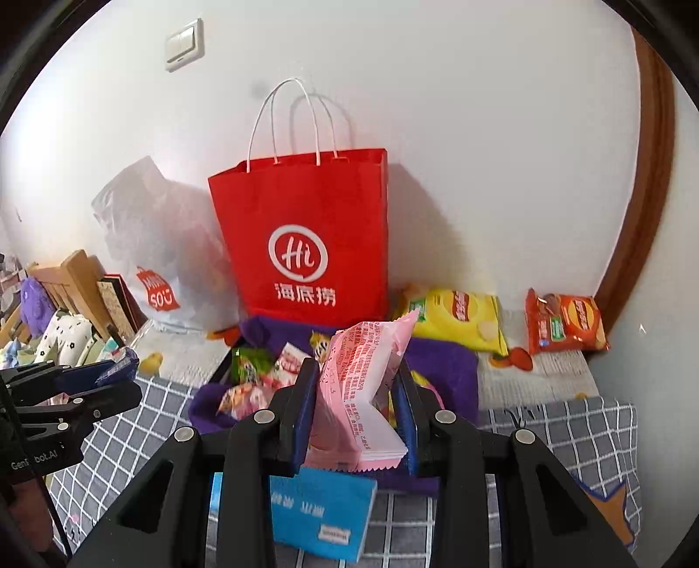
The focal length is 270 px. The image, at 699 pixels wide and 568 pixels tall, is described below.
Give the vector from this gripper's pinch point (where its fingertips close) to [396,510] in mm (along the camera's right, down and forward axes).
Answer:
(44, 188, 88)

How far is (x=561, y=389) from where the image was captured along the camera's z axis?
31.0 centimetres

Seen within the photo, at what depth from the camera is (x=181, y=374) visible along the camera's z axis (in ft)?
1.207

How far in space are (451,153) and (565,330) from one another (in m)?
0.346

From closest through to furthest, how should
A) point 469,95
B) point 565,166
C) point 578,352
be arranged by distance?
point 469,95, point 565,166, point 578,352

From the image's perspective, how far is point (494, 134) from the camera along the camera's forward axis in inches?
11.36

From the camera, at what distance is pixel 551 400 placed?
297 millimetres

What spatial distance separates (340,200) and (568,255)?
0.414 m

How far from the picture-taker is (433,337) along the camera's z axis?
383 millimetres

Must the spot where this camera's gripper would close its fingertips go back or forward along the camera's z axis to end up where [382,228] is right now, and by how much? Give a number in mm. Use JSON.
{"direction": "forward", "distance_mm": 165}

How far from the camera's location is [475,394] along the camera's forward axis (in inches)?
11.59

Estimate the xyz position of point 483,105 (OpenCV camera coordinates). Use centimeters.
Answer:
(17.5, -25.9, 26.5)

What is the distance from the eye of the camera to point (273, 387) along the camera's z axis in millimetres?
311

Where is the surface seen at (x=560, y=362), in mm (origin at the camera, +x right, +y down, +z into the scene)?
(354, 112, 355)

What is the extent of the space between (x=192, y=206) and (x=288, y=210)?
0.221 meters

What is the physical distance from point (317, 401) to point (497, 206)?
0.395 metres

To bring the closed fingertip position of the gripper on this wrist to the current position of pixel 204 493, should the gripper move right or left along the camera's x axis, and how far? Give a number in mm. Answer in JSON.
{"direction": "left", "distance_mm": 42}

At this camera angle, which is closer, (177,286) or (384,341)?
(384,341)

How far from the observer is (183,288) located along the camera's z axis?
14.41 inches

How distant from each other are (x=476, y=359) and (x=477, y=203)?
232mm

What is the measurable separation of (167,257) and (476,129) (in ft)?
1.581

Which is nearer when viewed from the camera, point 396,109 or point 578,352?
point 396,109

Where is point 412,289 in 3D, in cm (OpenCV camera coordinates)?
(9.7, -1.3, 44.8)

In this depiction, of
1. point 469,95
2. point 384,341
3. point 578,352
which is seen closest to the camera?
point 384,341

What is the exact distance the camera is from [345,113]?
1.008 ft

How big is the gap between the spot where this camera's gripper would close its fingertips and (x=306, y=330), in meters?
0.291

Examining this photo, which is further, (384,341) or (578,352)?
(578,352)
